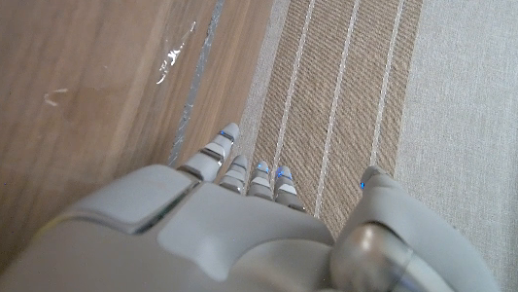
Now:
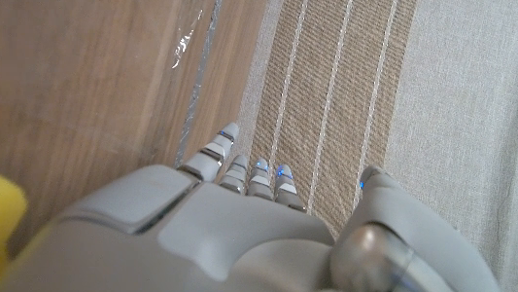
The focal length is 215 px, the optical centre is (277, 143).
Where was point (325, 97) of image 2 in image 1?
[327, 120]
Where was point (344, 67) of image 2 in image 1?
[347, 90]
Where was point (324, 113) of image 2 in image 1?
[327, 136]
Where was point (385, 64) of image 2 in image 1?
[389, 86]
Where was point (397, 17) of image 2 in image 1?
[399, 39]
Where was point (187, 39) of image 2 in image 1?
[176, 53]
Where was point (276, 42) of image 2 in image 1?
[276, 64]
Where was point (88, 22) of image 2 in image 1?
[31, 16]
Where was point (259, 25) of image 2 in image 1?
[260, 47]
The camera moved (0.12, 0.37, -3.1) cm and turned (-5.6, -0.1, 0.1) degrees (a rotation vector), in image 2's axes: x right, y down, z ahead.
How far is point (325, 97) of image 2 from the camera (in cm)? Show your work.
In image 1: (327, 120)
Lens distortion: small
Without the rotation = (327, 120) rotated by (5.6, 0.1, -0.1) degrees = (328, 98)
Parallax in x = 328 - 325 = 3 px, too small to triangulate
Estimated depth ≈ 50.6 cm
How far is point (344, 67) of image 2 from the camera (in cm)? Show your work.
In image 1: (347, 90)
Lens distortion: small, but non-square pixels can throw off triangulation
Estimated depth ≈ 51.0 cm
